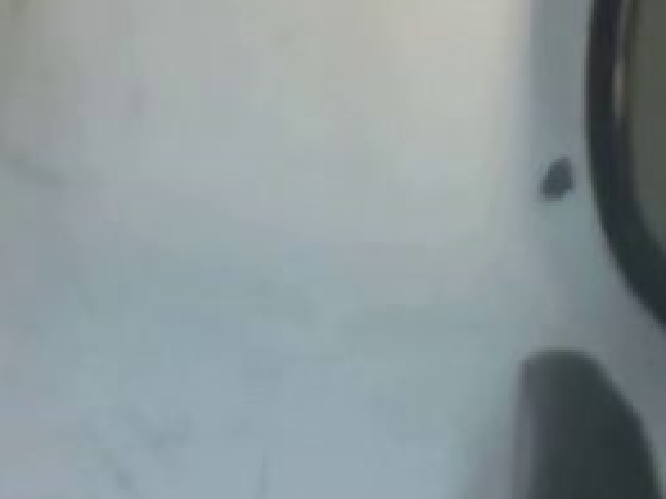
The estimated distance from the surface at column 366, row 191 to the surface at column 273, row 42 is 2 centimetres.
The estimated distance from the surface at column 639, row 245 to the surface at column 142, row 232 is 5 centimetres.
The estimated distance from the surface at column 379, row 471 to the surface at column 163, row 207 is 4 centimetres.
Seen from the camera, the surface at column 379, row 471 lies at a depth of 17 centimetres.
